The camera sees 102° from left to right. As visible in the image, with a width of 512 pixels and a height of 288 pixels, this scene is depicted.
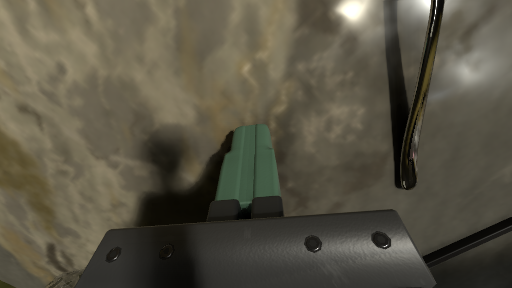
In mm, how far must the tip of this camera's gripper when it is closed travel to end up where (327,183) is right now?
59

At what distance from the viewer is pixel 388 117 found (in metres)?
0.125

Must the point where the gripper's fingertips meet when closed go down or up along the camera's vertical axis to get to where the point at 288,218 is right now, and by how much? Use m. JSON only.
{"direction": "down", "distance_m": 0.020}

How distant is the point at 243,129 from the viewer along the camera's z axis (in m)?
0.115

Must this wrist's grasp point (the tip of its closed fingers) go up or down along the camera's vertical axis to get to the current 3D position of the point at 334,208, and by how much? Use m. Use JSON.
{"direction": "down", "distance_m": 0.046}

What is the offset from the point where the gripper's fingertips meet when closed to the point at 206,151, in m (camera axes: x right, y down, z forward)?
(-0.034, 0.002, 0.011)

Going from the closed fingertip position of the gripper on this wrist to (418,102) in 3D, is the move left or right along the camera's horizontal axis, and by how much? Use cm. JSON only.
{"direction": "right", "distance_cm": 8.5}

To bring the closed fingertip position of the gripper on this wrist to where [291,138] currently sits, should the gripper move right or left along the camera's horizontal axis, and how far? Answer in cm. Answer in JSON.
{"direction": "right", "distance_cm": 2.3}

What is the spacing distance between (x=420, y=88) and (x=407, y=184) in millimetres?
67

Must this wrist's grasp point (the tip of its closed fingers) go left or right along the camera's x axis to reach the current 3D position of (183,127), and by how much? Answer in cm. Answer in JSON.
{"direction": "left", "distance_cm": 4.7}

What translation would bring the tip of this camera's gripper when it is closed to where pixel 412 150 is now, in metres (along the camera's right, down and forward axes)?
(0.096, 0.001, -0.003)

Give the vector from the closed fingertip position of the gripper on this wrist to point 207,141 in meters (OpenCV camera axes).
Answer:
(-0.032, -0.005, 0.007)

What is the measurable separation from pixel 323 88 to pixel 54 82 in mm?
161

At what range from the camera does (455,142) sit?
12.9cm

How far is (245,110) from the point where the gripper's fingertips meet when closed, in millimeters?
25

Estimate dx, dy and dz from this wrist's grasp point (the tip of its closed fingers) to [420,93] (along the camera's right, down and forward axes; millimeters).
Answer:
(84, -29, -25)

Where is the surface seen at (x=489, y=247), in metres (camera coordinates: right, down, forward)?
(0.185, 0.082, 0.165)

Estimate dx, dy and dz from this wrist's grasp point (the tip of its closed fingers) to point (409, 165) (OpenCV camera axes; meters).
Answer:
(0.098, 0.011, 0.003)

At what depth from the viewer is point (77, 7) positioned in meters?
0.109
